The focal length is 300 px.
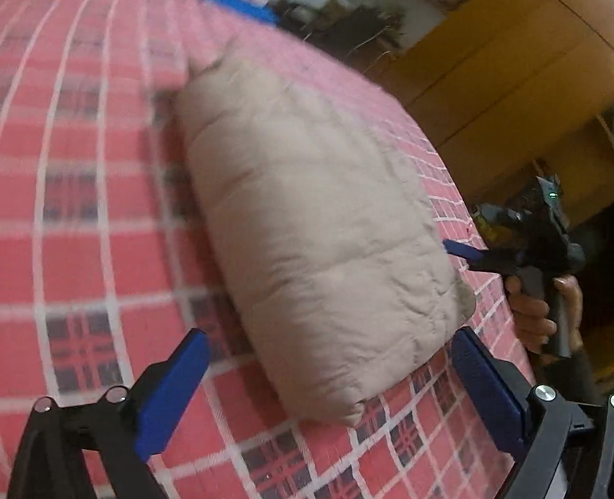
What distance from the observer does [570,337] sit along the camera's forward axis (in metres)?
0.242

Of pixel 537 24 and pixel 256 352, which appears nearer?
pixel 256 352

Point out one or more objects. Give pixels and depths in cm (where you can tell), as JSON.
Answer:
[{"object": "red plaid bedspread", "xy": [58, 214]}, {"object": "beige quilted jacket", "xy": [315, 232], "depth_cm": 18.9}]

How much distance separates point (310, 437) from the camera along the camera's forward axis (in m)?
0.195

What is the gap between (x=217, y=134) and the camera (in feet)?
0.668

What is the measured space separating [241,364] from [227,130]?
16.3 centimetres

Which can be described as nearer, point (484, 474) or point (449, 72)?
point (484, 474)

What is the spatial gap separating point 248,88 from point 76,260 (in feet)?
0.595

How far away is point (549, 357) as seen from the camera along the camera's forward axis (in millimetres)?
238

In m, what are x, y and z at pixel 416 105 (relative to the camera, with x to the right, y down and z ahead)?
(0.665, -0.887, 1.647)

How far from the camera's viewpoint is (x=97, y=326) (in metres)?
0.140

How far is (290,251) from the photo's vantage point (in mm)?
182

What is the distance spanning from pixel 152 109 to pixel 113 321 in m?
0.185

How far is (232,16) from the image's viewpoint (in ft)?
1.408

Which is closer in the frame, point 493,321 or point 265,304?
point 265,304

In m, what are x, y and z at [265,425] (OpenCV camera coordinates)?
(-0.030, 0.118, 0.180)

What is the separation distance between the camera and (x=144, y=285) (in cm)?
17.2

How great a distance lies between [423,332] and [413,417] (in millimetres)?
124
